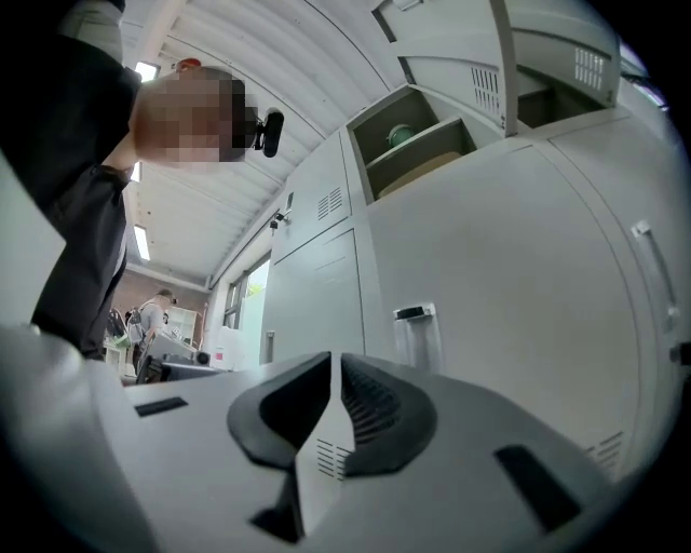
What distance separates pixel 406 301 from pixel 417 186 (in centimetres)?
16.4

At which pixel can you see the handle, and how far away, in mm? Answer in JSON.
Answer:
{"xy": [416, 335], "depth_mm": 153}

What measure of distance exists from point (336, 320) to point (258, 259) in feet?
9.212

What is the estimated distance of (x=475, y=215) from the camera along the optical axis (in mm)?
144

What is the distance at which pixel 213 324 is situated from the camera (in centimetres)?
288.7

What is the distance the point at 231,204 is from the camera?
6.076ft

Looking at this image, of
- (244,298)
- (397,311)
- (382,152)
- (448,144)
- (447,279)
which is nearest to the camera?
(447,279)

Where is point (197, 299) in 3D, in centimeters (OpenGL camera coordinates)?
(-357.6, -59.3, -324.0)

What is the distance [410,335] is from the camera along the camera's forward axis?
157mm

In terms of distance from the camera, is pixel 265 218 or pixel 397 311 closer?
pixel 397 311

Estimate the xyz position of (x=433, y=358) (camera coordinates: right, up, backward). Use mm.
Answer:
(88, -79, -135)

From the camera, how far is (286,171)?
1.587 metres

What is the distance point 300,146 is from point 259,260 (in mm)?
1930

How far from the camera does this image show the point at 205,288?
3368 millimetres

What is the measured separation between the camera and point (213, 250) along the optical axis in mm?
2630

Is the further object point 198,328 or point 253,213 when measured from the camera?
point 198,328

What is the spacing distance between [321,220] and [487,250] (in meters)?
0.293

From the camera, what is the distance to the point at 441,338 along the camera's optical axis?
0.451 ft
